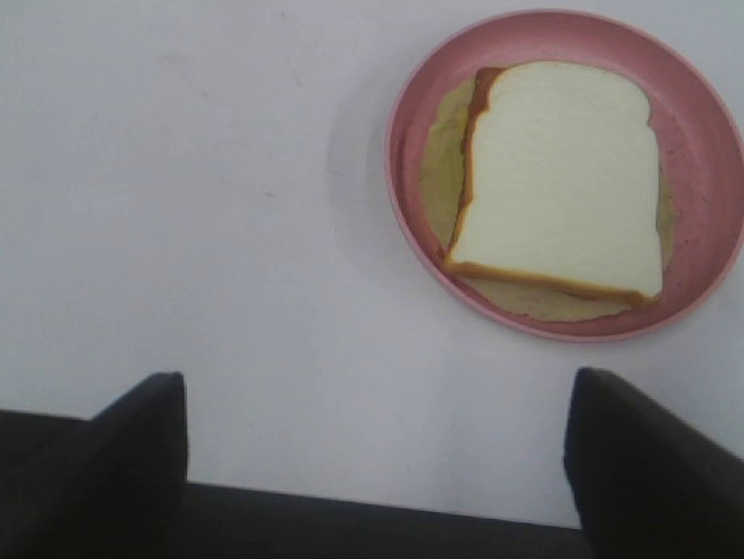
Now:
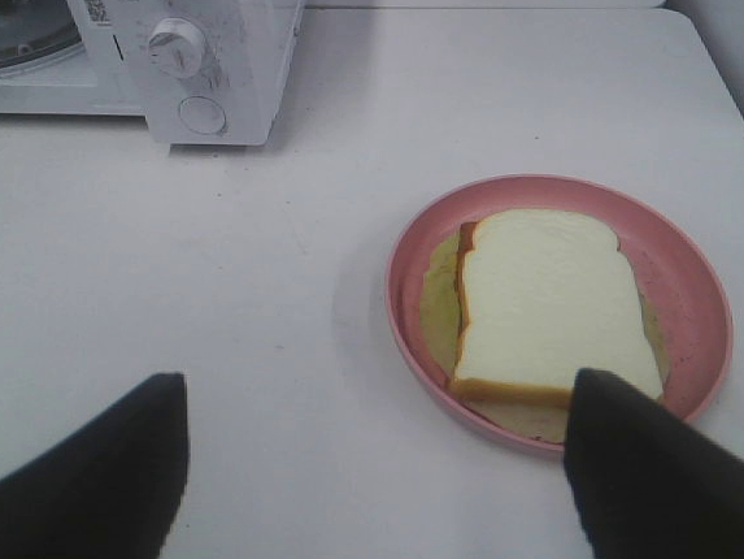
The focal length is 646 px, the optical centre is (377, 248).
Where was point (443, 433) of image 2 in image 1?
[432, 301]
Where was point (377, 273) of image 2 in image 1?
[378, 116]
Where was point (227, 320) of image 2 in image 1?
[214, 159]
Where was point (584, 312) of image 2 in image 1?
[597, 196]
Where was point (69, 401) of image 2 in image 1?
[50, 236]
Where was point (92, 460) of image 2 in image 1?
on the gripper
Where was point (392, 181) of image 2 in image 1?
out of view
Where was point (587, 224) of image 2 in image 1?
[620, 86]
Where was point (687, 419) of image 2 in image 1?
[679, 315]
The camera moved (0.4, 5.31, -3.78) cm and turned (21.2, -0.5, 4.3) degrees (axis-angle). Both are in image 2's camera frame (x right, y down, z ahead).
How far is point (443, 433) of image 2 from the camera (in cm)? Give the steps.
Same point in image 1: (432, 301)
Lens distortion: small
With the camera's turn undone = (432, 301) rotated by (-21.2, 0.5, -4.3) degrees = (458, 556)
Parallax in y = 556 - 433 = 123 px
Pixels from centre = 556 - 248 = 308 px
Depth = (focal length * move down - pixels from centre * move ahead) / parallax = (646 * 5.31 - 308 * (-3.78)) / 123 = (3430.26 - (-1164.24)) / 123 = 4594.5 / 123 = 37.4 cm
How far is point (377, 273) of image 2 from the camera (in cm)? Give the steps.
Same point in image 1: (378, 116)
Lens distortion: small
With the camera's turn undone = (378, 116) rotated by (-21.2, 0.5, -4.3) degrees = (383, 358)
Parallax in y = 358 - 273 = 85 px
Pixels from centre = 358 - 248 = 110 px
Depth = (focal length * move down - pixels from centre * move ahead) / parallax = (646 * 5.31 - 110 * (-3.78)) / 85 = (3430.26 - (-415.8)) / 85 = 3846.06 / 85 = 45.2 cm
